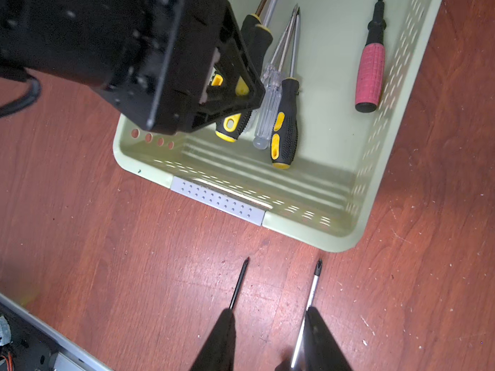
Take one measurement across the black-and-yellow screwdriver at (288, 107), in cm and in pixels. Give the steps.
Physical span ≈ 15.5 cm
Edges: (281, 168), (299, 14)
Span in pixels = √((299 − 281)² + (168 − 14)²) = 155 px
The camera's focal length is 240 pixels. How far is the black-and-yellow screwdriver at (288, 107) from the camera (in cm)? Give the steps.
Depth = focal length × physical span / span in pixels = 240 × 15.5 / 155 = 24.0 cm
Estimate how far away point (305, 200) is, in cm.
24.3
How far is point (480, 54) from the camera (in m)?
0.215
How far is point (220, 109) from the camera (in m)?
0.142
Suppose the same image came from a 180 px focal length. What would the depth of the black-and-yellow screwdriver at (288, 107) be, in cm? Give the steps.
Depth = focal length × physical span / span in pixels = 180 × 15.5 / 155 = 18.0 cm
